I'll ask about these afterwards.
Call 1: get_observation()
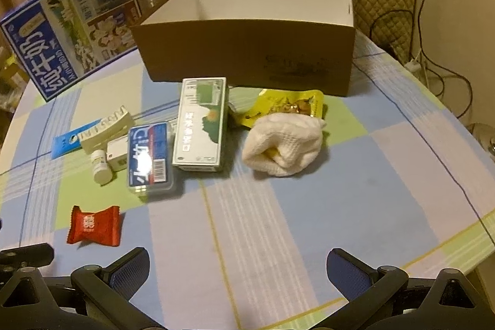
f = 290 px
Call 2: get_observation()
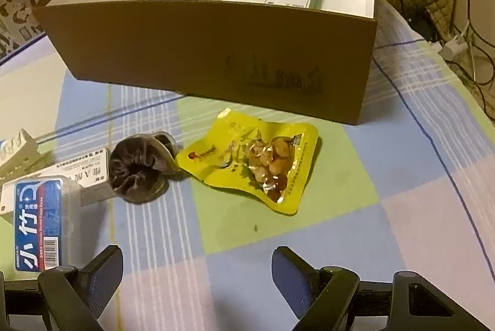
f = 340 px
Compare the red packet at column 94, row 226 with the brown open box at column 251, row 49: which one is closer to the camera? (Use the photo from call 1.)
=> The red packet.
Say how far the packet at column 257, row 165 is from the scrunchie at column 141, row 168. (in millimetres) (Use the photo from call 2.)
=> 99 millimetres.
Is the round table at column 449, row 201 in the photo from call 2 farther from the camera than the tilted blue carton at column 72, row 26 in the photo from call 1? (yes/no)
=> No.
